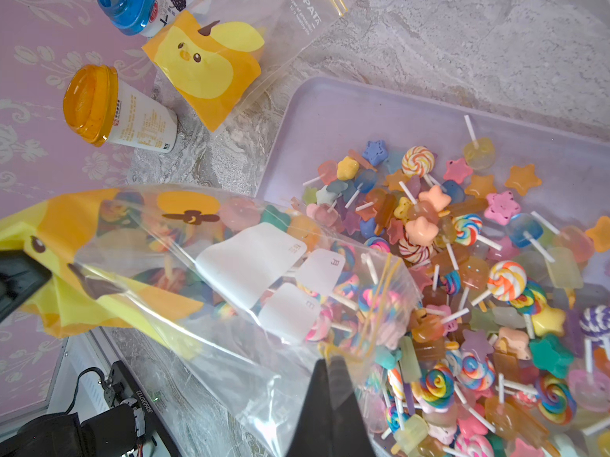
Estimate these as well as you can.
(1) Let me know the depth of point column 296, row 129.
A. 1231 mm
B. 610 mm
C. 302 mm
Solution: C
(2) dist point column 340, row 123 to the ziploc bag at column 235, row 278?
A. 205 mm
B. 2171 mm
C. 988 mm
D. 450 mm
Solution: A
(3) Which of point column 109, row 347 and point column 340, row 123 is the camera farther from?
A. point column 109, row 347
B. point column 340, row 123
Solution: A
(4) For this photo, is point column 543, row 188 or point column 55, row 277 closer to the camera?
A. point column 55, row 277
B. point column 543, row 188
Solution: A
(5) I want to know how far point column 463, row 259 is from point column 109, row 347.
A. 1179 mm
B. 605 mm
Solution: B
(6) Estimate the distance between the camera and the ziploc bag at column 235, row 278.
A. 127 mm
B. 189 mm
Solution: A
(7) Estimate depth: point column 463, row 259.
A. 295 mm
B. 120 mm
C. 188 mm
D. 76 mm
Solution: C
